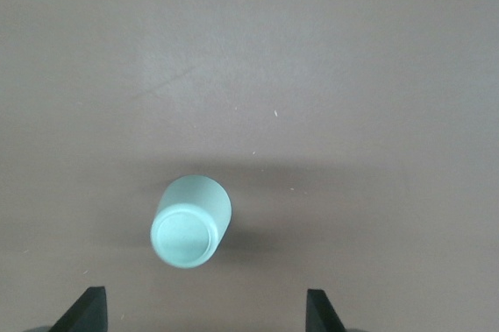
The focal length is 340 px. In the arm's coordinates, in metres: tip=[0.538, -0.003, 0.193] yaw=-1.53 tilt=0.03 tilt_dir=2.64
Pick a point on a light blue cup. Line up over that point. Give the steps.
Light blue cup: pixel (192, 218)
Going straight down, the gripper lands at: (221, 217)
Gap right in the picture: about -0.023 m
Gap up in the picture: about 0.008 m
Picture right, in the arm's axes = (cos(yaw), sin(yaw)) = (cos(-1.53), sin(-1.53)) = (0.041, -0.999)
Picture up, in the arm's axes = (-sin(yaw), cos(yaw)) = (0.999, 0.041)
Move = gap right * picture right + gap up * picture up = -0.023 * (0.041, -0.999) + 0.008 * (0.999, 0.041) = (0.007, 0.023) m
New position = tip + move = (0.538, -0.003) + (0.007, 0.023) = (0.545, 0.020) m
Distance to move = sqrt(0.007^2 + 0.023^2) = 0.024 m
Lined up before the move (within 0.02 m)? 0.024 >= 0.02, so no
